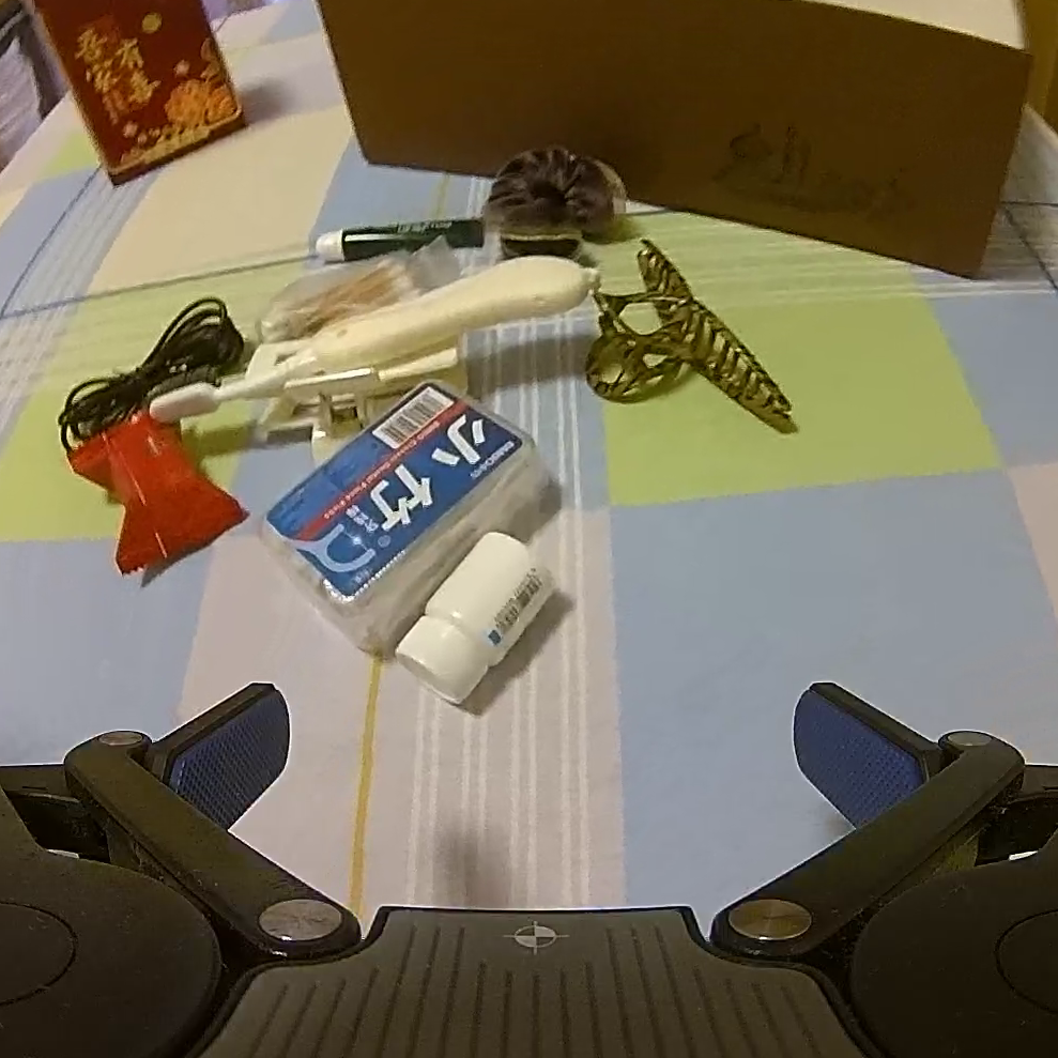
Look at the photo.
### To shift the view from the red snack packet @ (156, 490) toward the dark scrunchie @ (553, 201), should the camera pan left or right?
Right.

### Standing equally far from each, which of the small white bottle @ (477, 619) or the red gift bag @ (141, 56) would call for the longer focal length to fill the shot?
The small white bottle.

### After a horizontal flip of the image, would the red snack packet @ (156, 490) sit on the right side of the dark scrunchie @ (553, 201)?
Yes.

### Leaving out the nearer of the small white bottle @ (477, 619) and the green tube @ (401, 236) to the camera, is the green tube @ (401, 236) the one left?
Yes.

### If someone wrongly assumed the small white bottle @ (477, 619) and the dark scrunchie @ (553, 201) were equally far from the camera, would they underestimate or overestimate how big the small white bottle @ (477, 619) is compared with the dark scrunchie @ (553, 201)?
Overestimate.

